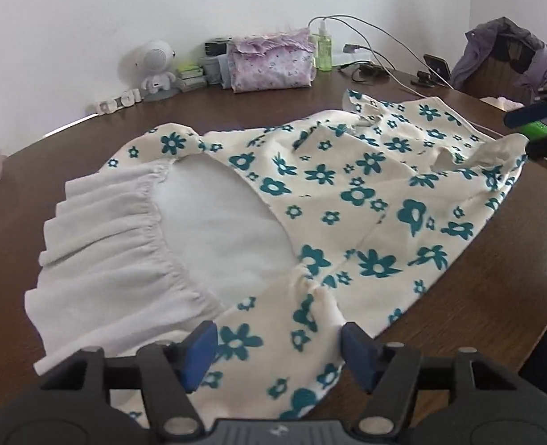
Give me the range from the camera to pixel column 157, row 41. Report lengths in centimetres. Its depth is about 60.8 centimeters.
Is the purple floral pouch at pixel column 269, row 61 nearer to the point the photo was taken from than the purple jacket at pixel column 512, row 52? (yes/no) Yes
Depth estimate for pixel column 49, row 251, please. Report lengths in centimetres. I'd say 26.7 centimeters.
Estimate, in the real 3D scene, the distance from the purple floral pouch at pixel column 269, row 61 to the green bottle at pixel column 323, row 48. Report lengths in centimetres. ~22.0 centimeters
quick q: the green bottle at pixel column 323, row 48 under 100 centimeters from the cam? (yes/no) Yes
